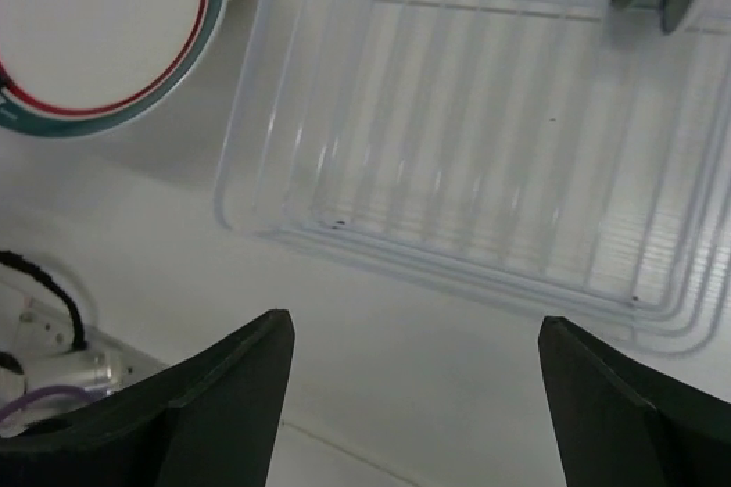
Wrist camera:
How far in front of the tool tip does the green-rimmed plate @ (99, 4) sit along the gripper's pointing direction, ignoring sideways offset? No need to be exact.
11 inches
if the hand moves 8 inches straight ahead, does it still fall short of the rack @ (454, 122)
Reply YES or NO.
YES
Should the TCP slide left or right to align with the rack?
right
